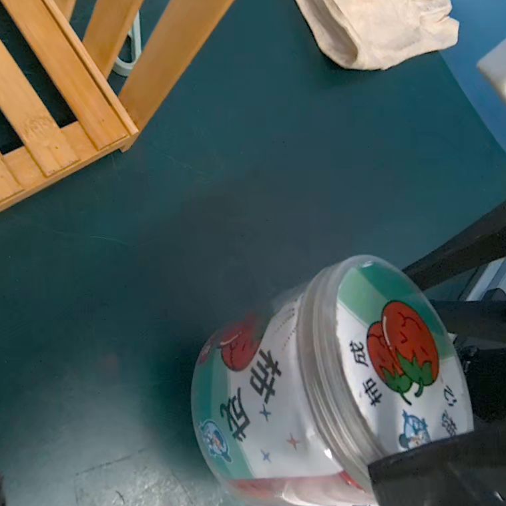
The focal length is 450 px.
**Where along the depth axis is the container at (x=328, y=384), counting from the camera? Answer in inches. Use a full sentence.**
The z-distance from the camera to the container at (x=328, y=384) is 5.9 inches.

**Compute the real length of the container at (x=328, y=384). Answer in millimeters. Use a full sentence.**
From one end to the other, the container at (x=328, y=384) is roughly 109 millimeters.

